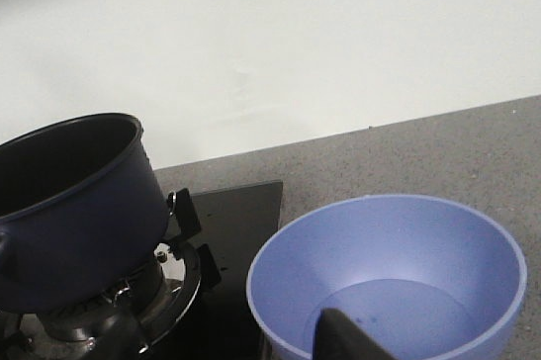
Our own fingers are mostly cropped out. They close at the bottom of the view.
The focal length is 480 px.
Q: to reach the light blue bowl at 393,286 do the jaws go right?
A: Yes
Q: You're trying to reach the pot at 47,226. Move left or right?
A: left
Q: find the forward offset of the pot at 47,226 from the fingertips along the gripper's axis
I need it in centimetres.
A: 18.8
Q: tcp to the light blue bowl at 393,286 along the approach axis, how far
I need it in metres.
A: 0.190
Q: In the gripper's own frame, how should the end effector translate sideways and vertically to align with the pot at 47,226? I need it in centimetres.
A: 11.2 left / 4.3 down
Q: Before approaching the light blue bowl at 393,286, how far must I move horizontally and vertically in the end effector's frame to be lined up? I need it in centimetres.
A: 11.3 right / 8.8 down
